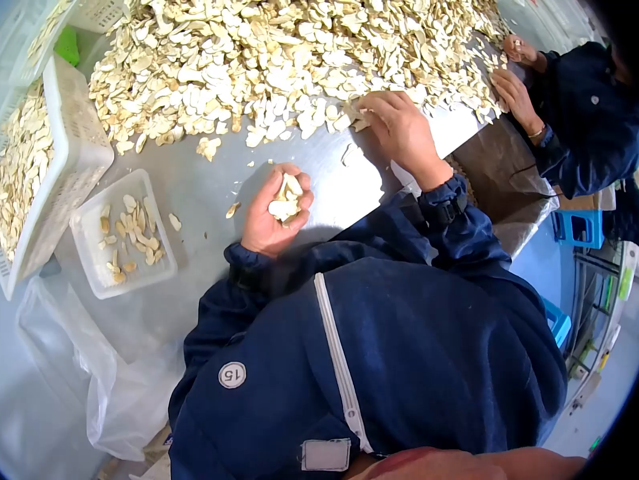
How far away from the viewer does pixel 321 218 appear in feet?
1.320

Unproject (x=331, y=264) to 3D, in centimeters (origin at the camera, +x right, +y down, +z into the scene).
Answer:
(1.9, 3.7, 37.2)

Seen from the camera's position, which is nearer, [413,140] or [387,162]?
[413,140]

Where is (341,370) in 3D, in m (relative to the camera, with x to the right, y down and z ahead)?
(0.021, 0.107, 0.181)

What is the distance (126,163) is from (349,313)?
18.16 inches

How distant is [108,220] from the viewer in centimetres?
35.3

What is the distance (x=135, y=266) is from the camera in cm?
37.3

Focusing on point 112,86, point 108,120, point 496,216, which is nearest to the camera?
point 112,86

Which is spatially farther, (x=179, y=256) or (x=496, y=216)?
(x=496, y=216)

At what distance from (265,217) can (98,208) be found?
1.210ft

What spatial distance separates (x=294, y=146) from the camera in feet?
1.226

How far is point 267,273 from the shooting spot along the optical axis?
364mm

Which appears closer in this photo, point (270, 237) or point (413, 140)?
point (413, 140)

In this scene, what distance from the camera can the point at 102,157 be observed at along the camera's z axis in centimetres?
29.8

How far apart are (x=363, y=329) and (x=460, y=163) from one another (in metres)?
0.950

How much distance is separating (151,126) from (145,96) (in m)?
0.065

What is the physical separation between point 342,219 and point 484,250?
234mm

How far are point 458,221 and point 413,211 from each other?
72 millimetres

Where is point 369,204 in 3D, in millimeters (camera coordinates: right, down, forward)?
(83, -58, 396)

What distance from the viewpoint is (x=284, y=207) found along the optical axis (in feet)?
1.097

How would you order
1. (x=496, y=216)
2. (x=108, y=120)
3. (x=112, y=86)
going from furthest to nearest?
(x=496, y=216) → (x=108, y=120) → (x=112, y=86)

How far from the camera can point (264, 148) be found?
36.9cm

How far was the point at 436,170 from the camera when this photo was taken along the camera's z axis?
1.000 feet
